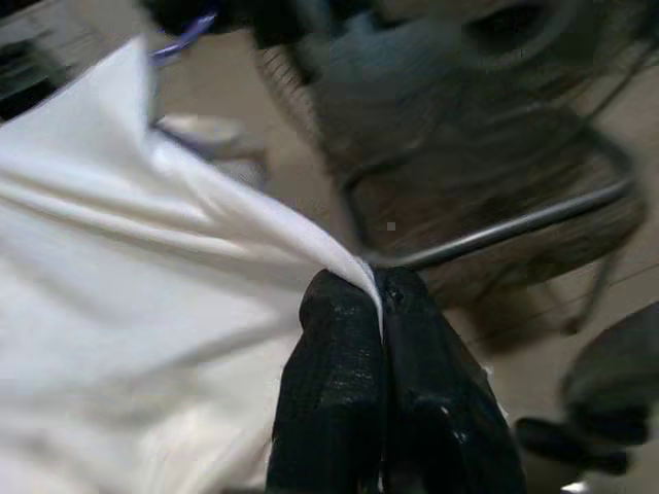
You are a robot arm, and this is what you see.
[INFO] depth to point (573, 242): 64.1 centimeters
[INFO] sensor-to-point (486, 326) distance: 94.0 centimeters
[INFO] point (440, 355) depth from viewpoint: 6.4 centimeters
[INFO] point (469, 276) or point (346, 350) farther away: point (469, 276)
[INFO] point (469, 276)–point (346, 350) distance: 60.8 centimeters
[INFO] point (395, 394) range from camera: 6.1 centimeters
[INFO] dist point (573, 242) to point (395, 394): 68.6 centimeters
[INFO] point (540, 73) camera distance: 50.2 centimeters
